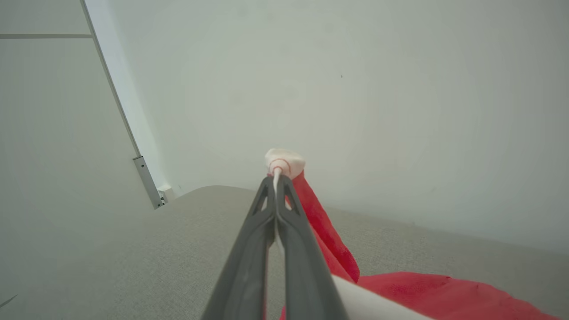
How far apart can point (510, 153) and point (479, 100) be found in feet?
0.368

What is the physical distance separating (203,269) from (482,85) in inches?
20.86

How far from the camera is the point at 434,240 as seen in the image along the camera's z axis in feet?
1.009

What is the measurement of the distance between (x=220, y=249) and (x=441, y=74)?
471 millimetres

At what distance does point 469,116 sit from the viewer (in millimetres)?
374

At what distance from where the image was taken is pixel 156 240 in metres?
0.404

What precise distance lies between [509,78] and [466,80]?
0.060m

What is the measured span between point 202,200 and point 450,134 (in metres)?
0.545

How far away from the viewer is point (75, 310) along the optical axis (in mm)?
287

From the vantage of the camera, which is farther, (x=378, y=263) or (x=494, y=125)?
(x=494, y=125)

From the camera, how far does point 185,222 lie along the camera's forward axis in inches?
17.70

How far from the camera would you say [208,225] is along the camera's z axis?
1.392ft

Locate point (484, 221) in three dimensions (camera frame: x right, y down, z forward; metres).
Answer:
(0.397, 0.091, 0.423)

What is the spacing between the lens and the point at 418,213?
48.1 cm

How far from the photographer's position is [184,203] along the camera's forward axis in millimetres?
538

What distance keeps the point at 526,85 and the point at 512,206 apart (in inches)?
8.55

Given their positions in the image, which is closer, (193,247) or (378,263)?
(378,263)

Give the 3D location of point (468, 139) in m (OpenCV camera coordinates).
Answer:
(0.332, -0.067, 0.388)

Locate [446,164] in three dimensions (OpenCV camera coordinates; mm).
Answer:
(315, -23, 422)

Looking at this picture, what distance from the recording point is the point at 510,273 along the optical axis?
0.776 ft
